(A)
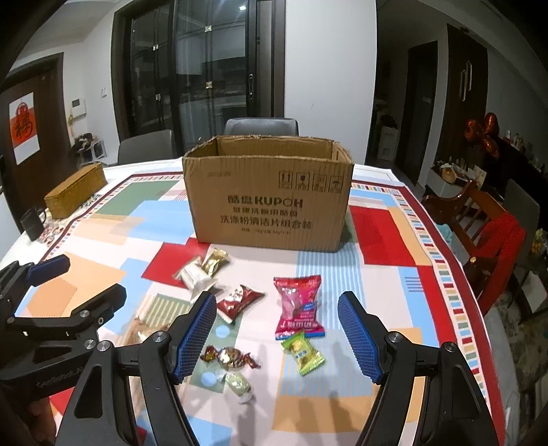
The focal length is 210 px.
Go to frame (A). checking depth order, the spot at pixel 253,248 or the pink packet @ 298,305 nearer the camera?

pink packet @ 298,305

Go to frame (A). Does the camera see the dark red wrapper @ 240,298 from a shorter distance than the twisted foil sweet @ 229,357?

nope

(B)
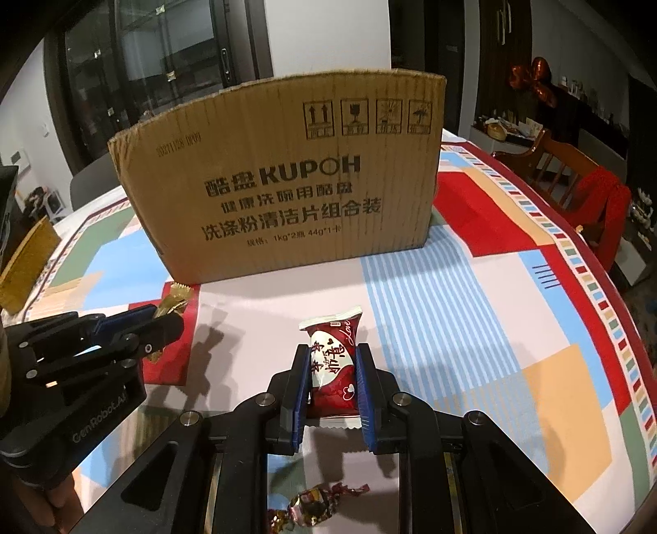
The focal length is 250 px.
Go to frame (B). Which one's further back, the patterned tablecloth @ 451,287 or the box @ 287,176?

patterned tablecloth

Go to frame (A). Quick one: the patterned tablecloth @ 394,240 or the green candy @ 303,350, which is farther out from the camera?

patterned tablecloth

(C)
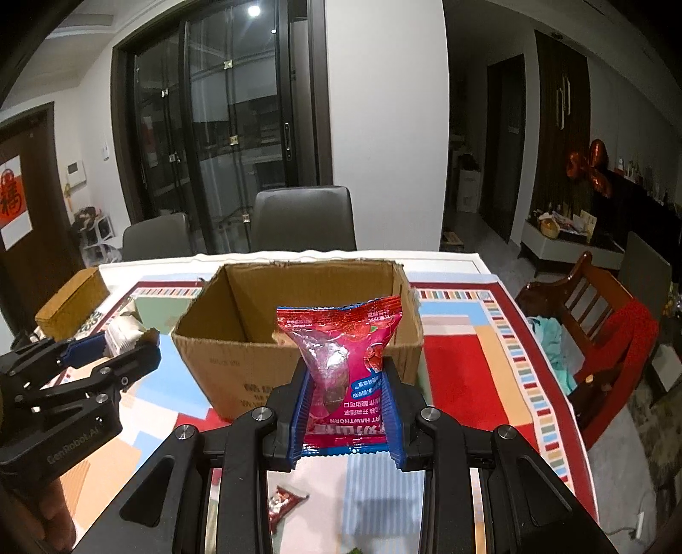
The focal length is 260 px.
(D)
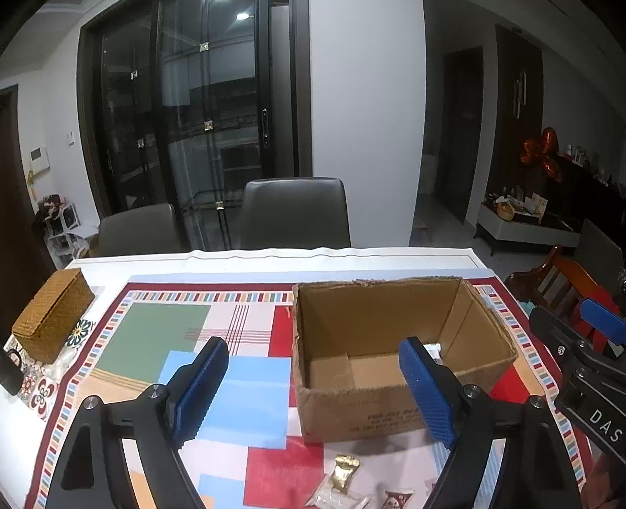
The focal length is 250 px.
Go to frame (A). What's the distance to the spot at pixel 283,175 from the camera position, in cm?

25.7

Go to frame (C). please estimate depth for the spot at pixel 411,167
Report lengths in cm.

119.6

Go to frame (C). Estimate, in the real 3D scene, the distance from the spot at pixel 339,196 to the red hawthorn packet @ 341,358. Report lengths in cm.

85.5

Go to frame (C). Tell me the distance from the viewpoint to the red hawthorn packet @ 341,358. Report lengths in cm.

10.6

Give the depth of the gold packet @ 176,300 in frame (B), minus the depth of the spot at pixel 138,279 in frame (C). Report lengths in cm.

-48.8

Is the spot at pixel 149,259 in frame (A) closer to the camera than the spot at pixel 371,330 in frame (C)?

nope

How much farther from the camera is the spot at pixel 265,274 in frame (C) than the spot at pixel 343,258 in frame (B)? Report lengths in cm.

11.6

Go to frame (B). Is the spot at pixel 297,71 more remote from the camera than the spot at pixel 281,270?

yep

